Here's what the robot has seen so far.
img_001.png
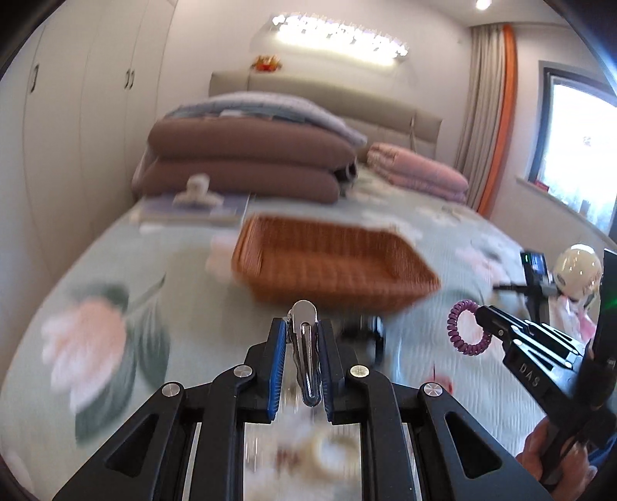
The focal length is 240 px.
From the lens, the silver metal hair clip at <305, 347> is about 11.8 cm away.
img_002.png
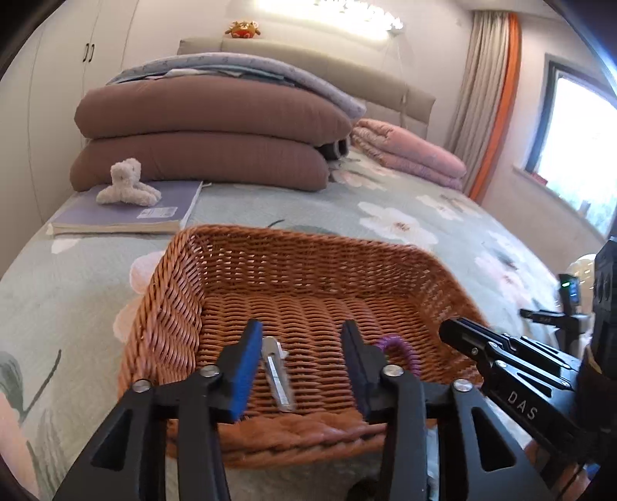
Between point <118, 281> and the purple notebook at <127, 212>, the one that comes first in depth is point <118, 281>.
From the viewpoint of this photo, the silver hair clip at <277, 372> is 15.5 cm away.
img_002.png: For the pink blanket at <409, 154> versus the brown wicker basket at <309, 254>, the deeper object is the pink blanket.
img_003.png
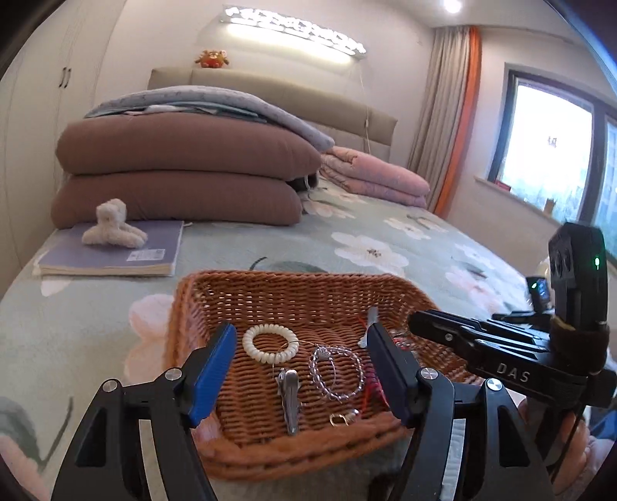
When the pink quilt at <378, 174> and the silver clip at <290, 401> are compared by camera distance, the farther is the pink quilt.
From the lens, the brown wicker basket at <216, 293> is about 22.8 cm away.
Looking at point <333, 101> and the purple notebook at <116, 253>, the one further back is point <333, 101>.
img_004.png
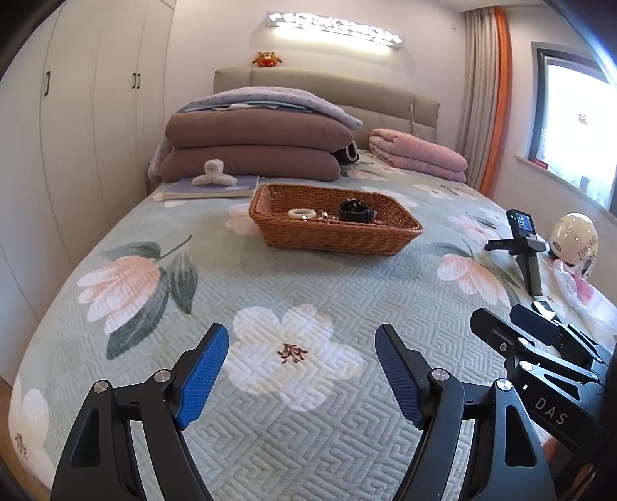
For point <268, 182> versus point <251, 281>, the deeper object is point <268, 182>.
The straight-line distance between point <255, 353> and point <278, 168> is 64.1 cm.
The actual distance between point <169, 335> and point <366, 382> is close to 21.8 cm.
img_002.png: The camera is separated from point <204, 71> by 35.7 cm.
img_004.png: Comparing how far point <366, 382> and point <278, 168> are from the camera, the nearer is point <366, 382>.
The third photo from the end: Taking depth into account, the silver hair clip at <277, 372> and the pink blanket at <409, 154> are 122.4 cm apart.
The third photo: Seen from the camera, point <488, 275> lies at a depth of 63.3 cm.
